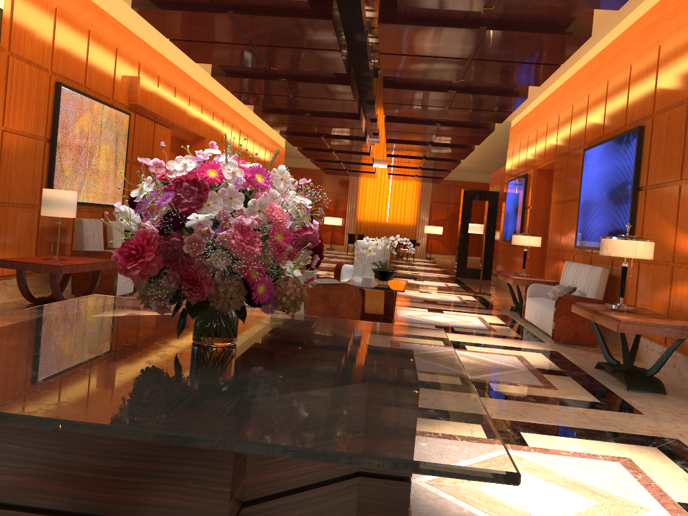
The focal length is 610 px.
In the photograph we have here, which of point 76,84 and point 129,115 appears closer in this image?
point 76,84

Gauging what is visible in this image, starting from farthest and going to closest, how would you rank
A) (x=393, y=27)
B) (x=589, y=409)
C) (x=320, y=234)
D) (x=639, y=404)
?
(x=320, y=234) → (x=393, y=27) → (x=639, y=404) → (x=589, y=409)

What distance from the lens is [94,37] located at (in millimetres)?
8038

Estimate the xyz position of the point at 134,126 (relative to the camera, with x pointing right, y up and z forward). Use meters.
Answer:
(-3.31, 2.07, 9.56)

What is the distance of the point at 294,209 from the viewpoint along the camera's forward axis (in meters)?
2.19

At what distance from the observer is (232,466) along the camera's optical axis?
129cm

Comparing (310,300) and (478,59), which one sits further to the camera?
(478,59)

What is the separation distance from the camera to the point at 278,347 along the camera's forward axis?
1.99 metres

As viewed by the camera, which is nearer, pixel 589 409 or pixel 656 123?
pixel 589 409

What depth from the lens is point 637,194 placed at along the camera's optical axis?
6882 millimetres

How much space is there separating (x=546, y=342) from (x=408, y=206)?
2162cm

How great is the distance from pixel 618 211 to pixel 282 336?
6.27 meters

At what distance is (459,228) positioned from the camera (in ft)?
57.0

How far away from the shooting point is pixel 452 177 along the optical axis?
93.5 feet

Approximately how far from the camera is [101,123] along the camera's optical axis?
8365 mm

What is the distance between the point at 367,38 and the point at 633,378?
6.64 meters

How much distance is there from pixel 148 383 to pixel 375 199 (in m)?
27.4

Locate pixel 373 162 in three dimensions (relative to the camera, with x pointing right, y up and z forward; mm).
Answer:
(995, 3269, 20641)

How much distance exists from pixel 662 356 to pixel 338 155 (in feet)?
46.7

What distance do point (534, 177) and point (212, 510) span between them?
38.9ft

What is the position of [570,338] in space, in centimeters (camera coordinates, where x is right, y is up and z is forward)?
(262, -93, 712)

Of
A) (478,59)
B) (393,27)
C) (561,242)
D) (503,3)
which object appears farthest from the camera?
(561,242)

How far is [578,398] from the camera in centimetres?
473
